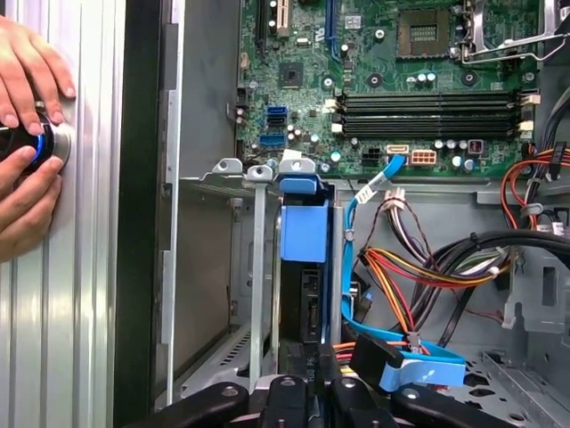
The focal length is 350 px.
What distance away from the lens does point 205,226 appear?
264mm

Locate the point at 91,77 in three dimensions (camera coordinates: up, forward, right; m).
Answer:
(0.148, 0.366, -0.203)

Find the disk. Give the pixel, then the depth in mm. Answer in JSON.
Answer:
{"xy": [304, 233], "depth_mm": 167}

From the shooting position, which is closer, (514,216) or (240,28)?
(514,216)

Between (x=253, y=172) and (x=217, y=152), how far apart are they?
123 millimetres

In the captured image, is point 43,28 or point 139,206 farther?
point 43,28

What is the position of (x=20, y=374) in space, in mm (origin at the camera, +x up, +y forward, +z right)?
(-169, 378, -287)

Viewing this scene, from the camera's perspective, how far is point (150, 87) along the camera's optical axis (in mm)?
163

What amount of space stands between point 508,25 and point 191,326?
33.4 cm

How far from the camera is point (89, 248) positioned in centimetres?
36.7

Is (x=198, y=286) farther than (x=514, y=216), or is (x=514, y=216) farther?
(x=514, y=216)

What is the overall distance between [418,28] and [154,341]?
1.000ft

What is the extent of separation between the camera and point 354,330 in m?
0.218

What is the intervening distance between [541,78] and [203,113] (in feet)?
0.892

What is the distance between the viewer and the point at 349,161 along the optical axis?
302 millimetres

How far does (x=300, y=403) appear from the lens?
0.095 metres

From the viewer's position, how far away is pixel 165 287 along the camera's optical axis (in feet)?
0.551

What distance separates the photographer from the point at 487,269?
0.249m
